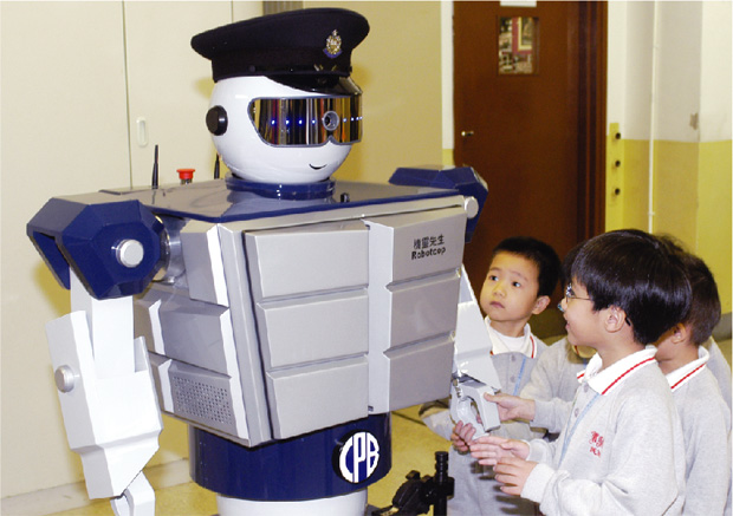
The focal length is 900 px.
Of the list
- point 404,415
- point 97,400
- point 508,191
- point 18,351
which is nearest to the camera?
point 97,400

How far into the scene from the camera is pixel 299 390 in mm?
1405

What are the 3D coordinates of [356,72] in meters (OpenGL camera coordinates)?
(-0.04, 0.72, -3.50)

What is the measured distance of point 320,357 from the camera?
4.68ft

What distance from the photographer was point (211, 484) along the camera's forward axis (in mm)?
1571

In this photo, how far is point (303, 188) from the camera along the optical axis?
160cm

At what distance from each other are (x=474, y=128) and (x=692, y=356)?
101 inches

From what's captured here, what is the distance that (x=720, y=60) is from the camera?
4602 mm

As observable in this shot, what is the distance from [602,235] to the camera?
5.31 ft

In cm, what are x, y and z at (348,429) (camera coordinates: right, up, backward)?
(-3, -30, -156)

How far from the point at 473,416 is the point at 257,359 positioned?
24.8 inches

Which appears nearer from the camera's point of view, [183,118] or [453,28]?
[183,118]

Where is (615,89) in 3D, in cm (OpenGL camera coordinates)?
(133, 90, -480)

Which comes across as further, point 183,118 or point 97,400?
point 183,118

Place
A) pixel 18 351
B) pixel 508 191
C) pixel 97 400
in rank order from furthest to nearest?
pixel 508 191 > pixel 18 351 > pixel 97 400

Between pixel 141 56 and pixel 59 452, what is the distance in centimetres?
131

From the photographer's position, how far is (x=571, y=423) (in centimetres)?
159

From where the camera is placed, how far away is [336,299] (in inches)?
56.2

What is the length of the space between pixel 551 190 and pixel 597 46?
770mm

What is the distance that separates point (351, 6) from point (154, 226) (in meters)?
2.22

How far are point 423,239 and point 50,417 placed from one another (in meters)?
1.84

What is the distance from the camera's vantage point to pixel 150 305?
1525 mm

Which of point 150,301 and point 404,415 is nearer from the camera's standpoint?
point 150,301
